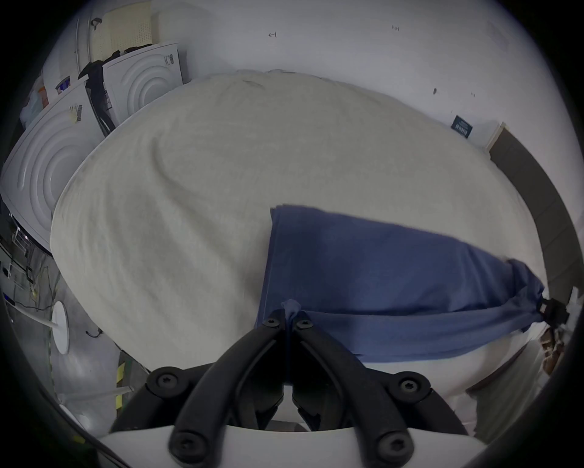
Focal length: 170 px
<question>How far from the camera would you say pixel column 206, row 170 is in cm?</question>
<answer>20.5 cm.</answer>
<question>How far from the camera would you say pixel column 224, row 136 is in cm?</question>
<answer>24.9 cm.</answer>
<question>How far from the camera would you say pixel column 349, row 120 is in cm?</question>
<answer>32.1 cm.</answer>
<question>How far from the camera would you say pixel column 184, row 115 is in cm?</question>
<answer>30.9 cm.</answer>
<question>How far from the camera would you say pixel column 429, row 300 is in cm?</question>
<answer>14.4 cm.</answer>
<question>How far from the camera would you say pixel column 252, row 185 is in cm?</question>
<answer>19.6 cm.</answer>
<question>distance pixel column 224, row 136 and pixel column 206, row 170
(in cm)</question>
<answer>9.0 cm.</answer>
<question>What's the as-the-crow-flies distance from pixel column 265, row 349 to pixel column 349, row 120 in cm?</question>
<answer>42.3 cm.</answer>
